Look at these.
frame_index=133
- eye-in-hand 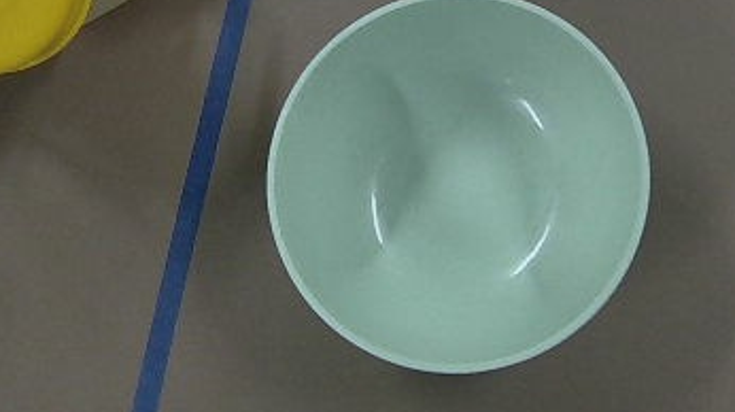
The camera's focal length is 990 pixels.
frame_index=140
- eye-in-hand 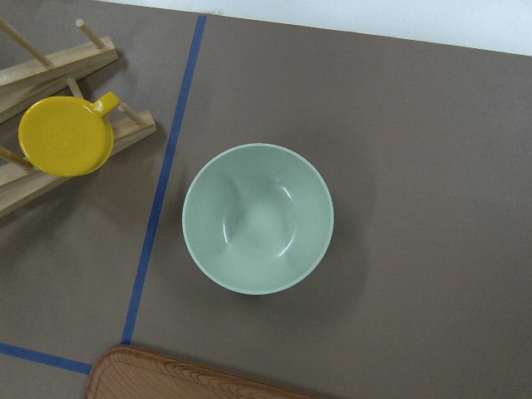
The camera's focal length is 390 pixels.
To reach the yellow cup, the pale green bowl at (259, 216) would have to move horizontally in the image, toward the left.
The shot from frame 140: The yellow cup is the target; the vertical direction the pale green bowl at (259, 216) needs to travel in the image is up.
